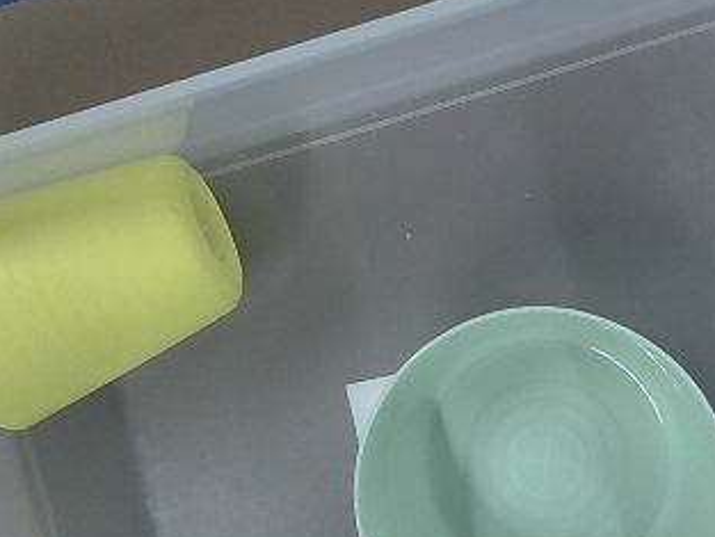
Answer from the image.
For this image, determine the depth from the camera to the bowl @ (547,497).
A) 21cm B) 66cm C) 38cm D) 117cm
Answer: C)
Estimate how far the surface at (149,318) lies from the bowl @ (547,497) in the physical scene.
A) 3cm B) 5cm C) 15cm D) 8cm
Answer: C)
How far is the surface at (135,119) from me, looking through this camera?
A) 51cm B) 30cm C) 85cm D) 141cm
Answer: B)
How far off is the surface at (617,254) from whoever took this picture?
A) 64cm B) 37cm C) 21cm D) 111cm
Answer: B)
